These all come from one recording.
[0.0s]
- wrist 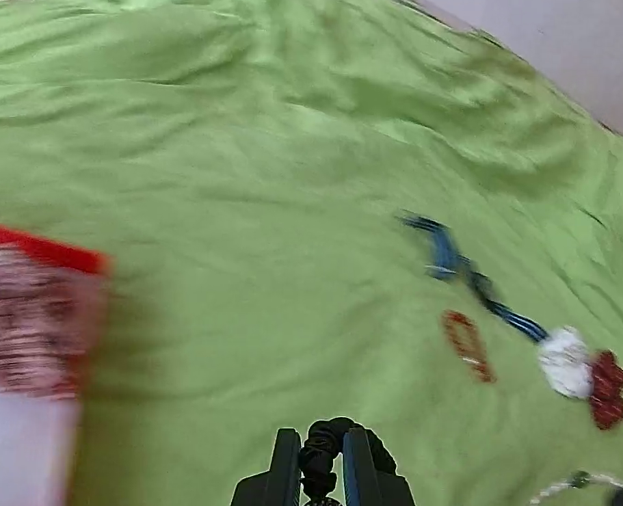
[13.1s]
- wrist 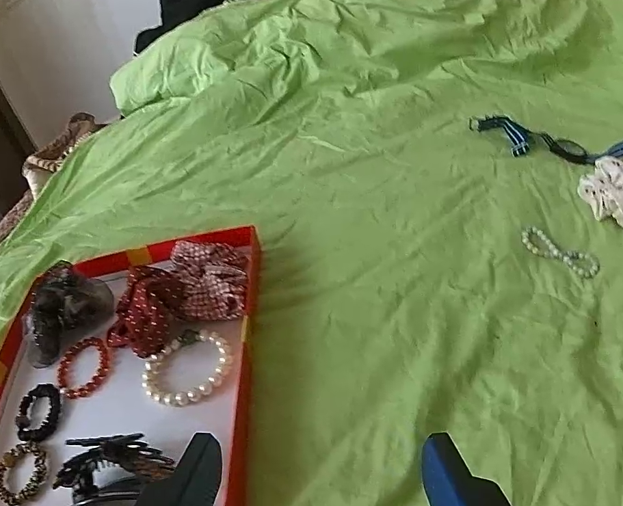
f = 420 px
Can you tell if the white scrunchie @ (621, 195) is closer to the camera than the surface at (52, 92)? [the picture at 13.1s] Yes
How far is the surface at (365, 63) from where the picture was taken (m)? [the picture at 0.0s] 0.502
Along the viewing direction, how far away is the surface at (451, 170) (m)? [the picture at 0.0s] 0.531
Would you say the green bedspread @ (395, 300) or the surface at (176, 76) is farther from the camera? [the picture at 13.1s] surface at (176, 76)
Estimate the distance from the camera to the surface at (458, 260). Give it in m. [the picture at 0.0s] 0.429
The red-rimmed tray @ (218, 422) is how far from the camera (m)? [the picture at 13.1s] 0.254
